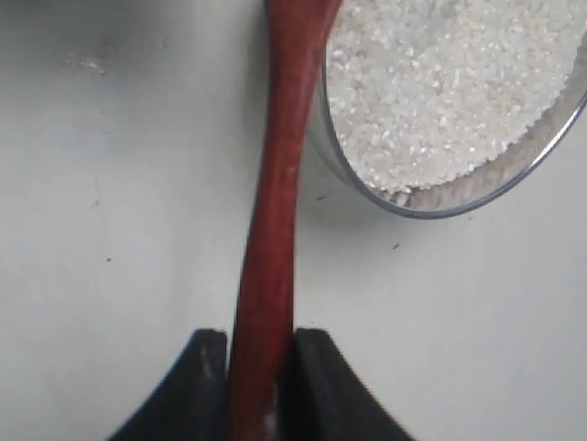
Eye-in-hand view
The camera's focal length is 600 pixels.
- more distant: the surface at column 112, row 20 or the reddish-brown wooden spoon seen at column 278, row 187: The surface at column 112, row 20
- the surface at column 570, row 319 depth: 470 mm
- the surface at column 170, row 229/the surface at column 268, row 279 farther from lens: The surface at column 170, row 229
